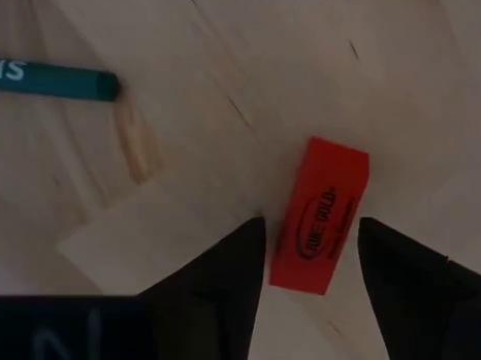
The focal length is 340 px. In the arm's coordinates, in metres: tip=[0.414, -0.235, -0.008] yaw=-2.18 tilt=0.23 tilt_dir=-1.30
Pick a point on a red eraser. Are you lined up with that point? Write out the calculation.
Red eraser: at (333, 173)
Where the gripper would land: (317, 235)
Error right in the image: about 0.003 m
Error up in the image: about 0.022 m
Image right, in the arm's axes = (cos(yaw), sin(yaw)) = (cos(-2.18), sin(-2.18)) = (-0.572, -0.820)
Image up, in the arm's axes = (-sin(yaw), cos(yaw)) = (0.820, -0.572)
Move = error right * image right + error up * image up = 0.003 * (-0.572, -0.820) + 0.022 * (0.820, -0.572) = (0.016, -0.015) m
New position = tip + move = (0.414, -0.235) + (0.016, -0.015) = (0.430, -0.250) m
Length of the move = sqrt(0.016^2 + (-0.015)^2) = 0.022 m
Lined up (within 0.02 m)? 0.022 >= 0.02, so no
